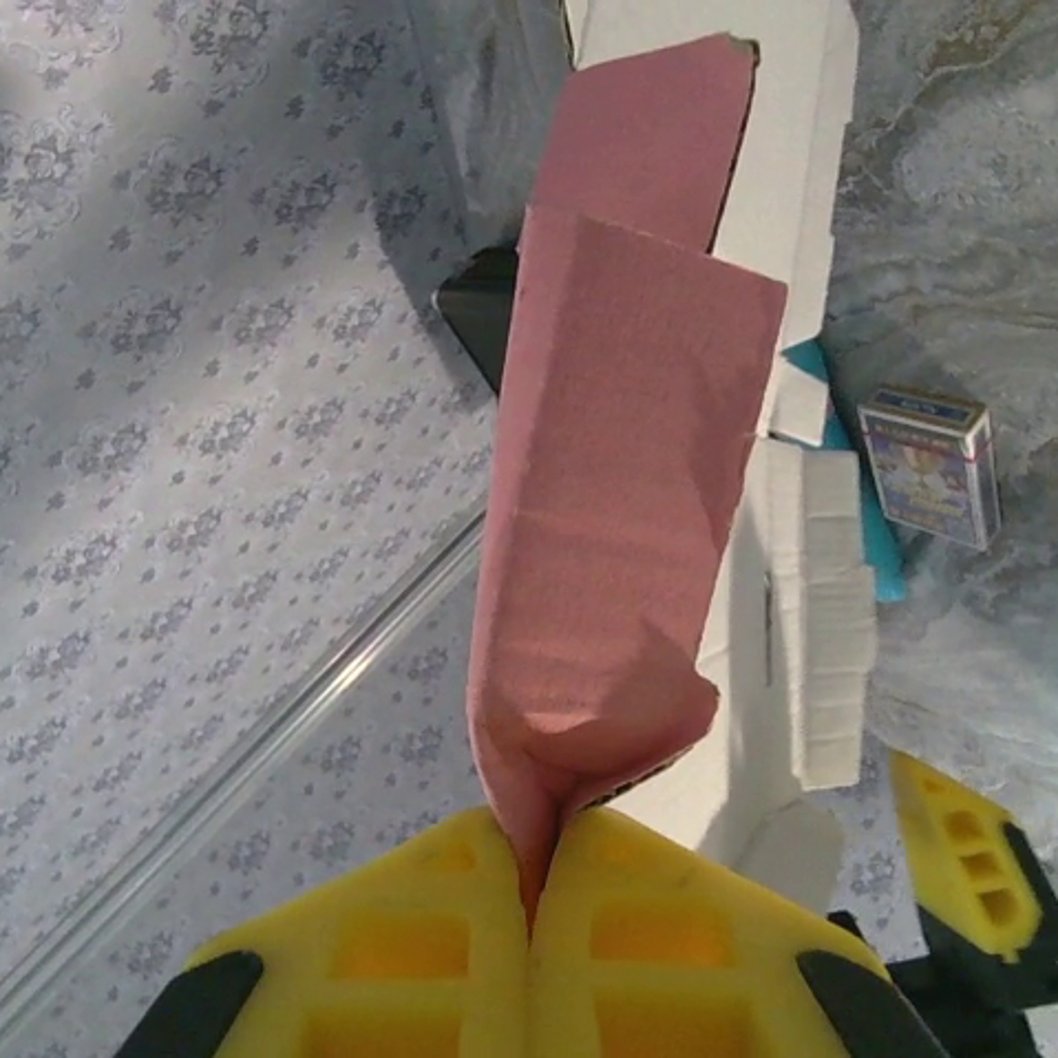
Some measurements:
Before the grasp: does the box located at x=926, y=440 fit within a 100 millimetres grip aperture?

yes

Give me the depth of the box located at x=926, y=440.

approx. 0.426 metres

